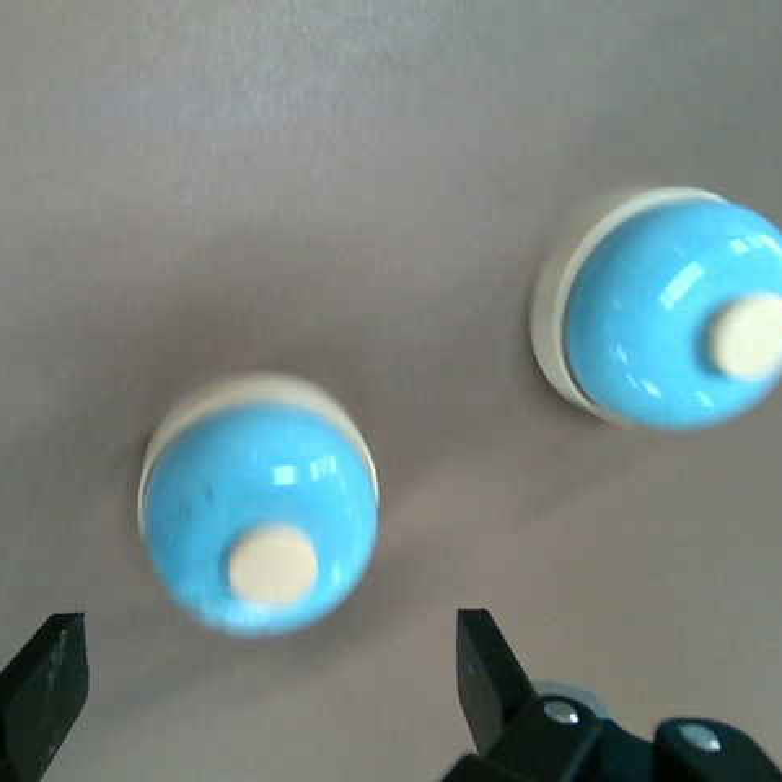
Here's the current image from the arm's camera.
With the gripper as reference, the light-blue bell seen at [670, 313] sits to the right.
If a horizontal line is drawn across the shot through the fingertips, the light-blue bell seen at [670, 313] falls above it.
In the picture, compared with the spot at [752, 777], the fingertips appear higher.
